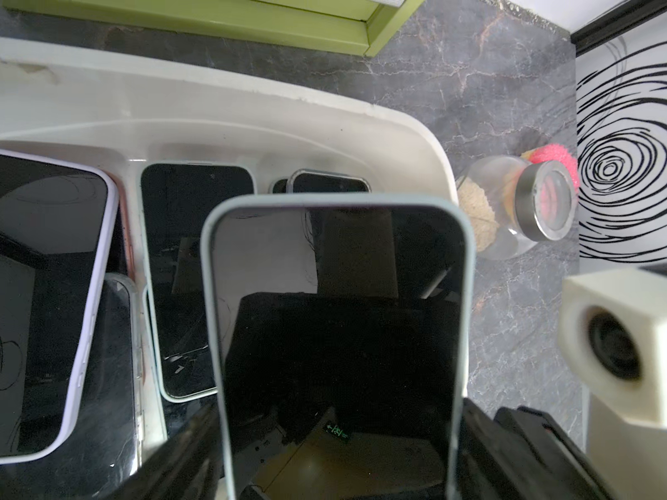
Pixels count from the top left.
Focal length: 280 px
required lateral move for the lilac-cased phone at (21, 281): left
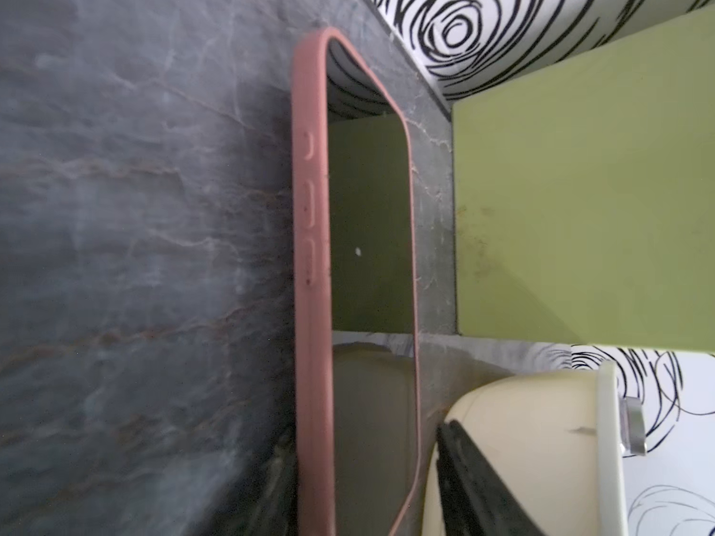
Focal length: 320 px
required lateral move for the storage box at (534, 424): right
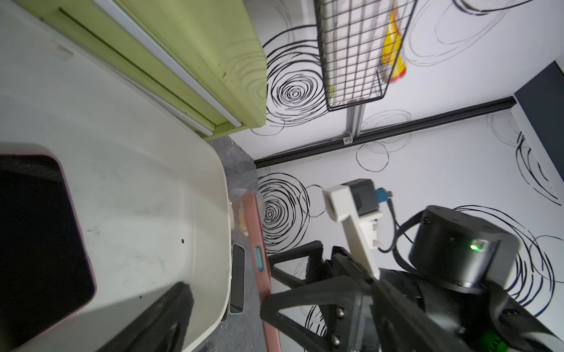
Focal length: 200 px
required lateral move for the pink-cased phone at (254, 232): left
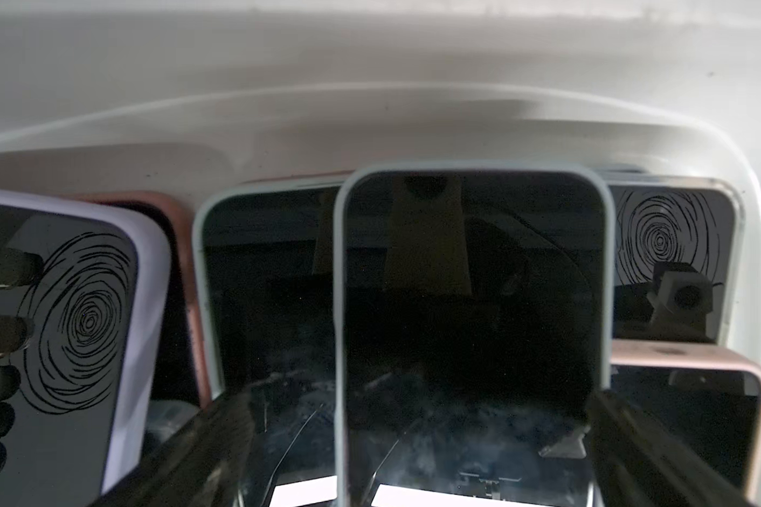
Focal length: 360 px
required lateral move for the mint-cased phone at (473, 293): right
